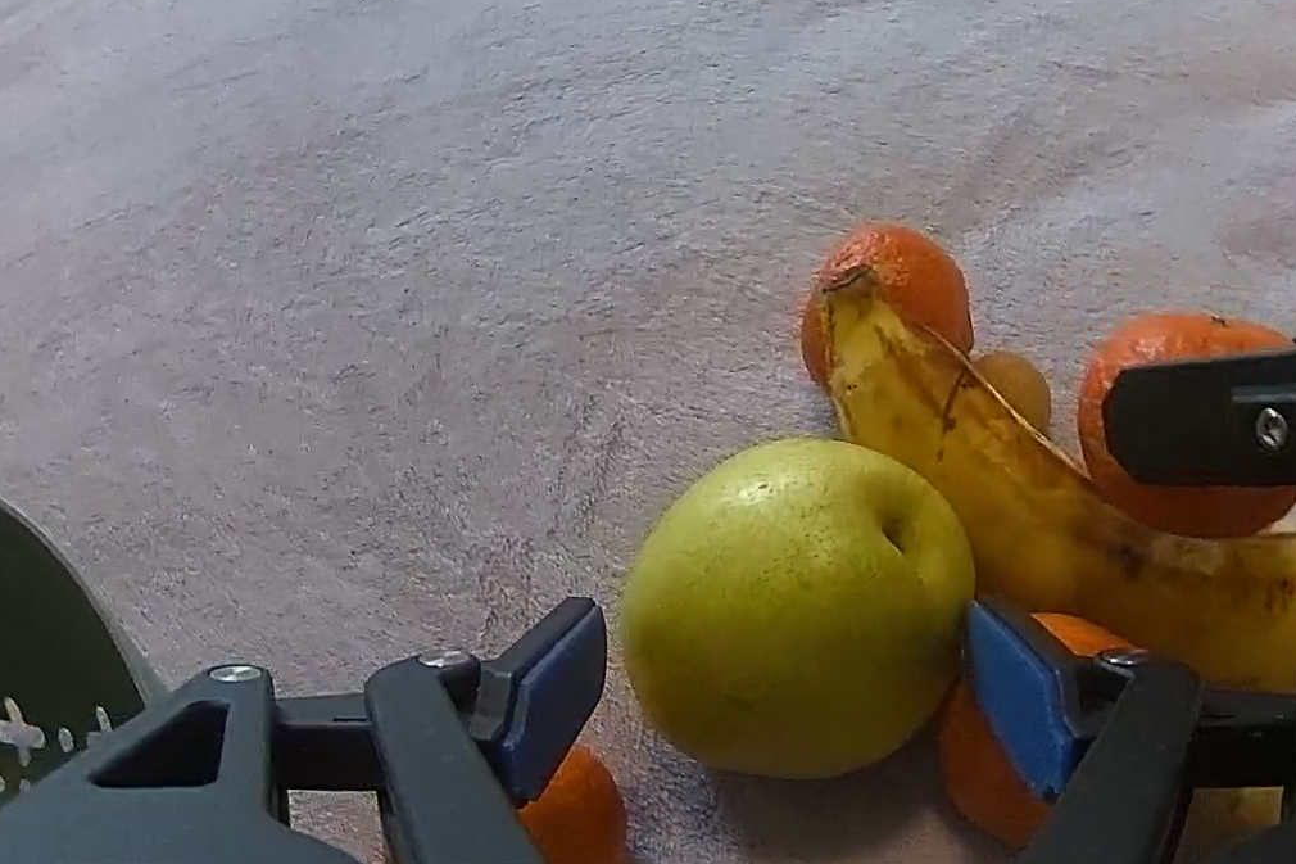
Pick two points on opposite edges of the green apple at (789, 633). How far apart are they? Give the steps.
True size ~ 5.6 cm
Edge pixels: (759, 775), (831, 439)
Apparent size = sqrt((831 - 759)**2 + (775 - 439)**2) = 344 px
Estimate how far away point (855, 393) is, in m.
0.195
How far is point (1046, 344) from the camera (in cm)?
24.5
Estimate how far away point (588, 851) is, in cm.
15.0
